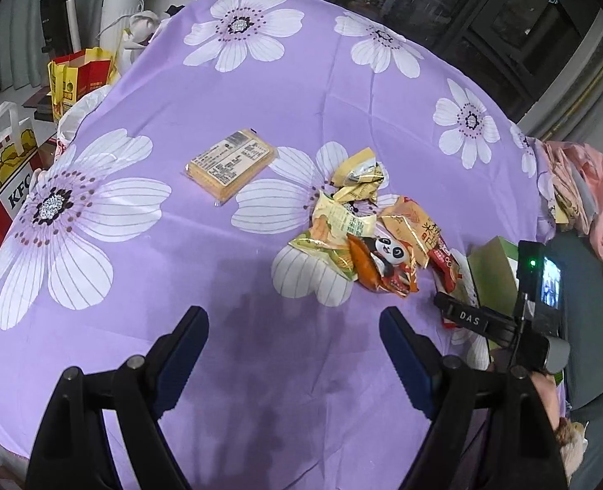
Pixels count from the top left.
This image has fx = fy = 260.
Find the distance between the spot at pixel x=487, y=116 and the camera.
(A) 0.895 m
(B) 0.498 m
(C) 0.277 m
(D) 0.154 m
B
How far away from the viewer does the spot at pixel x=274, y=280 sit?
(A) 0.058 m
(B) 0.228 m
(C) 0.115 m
B
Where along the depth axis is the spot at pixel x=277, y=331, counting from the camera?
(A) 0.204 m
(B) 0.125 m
A
